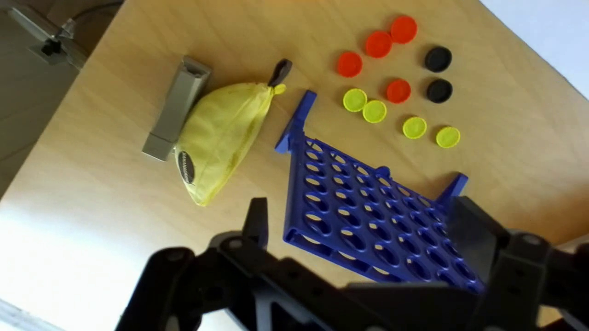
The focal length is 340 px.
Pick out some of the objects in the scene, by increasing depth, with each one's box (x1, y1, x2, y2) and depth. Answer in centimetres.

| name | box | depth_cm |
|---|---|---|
| blue connect four grid | [276, 91, 484, 293] | 33.1 |
| white paper sheet | [480, 0, 589, 99] | 41.1 |
| red game disc | [391, 16, 418, 44] | 41.5 |
| red game disc | [366, 31, 393, 58] | 42.4 |
| black game disc | [424, 46, 452, 73] | 42.9 |
| red game disc | [337, 52, 363, 78] | 43.7 |
| yellow banana pouch | [175, 59, 292, 206] | 44.4 |
| black game disc | [427, 79, 453, 103] | 44.7 |
| red game disc | [387, 79, 411, 104] | 45.1 |
| yellow game disc | [343, 88, 367, 112] | 45.9 |
| yellow game disc | [363, 100, 387, 123] | 46.5 |
| yellow game disc | [402, 116, 427, 139] | 47.3 |
| yellow game disc | [436, 126, 461, 148] | 47.7 |

